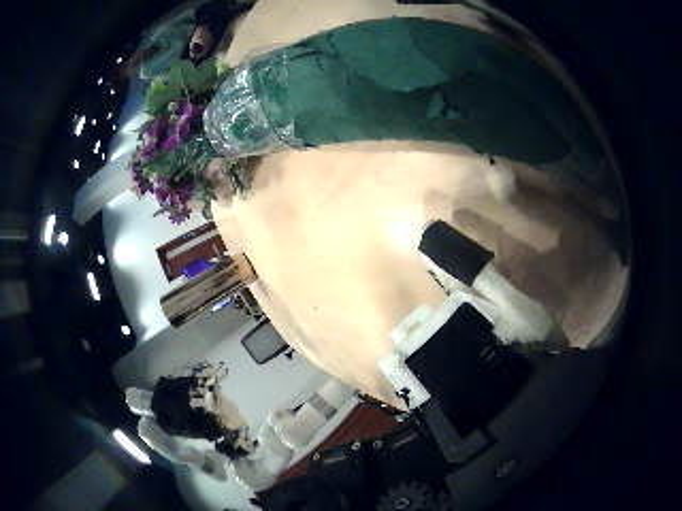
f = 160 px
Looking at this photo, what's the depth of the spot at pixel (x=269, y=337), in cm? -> 186.6 cm.
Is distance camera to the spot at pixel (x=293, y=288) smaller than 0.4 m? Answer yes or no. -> Yes.
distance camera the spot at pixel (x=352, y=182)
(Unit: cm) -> 10.4 cm.
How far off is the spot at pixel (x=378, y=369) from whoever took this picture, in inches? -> 7.9 in.
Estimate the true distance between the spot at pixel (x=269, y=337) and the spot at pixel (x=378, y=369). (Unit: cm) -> 213.3 cm.
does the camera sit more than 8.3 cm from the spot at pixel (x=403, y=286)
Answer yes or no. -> Yes.
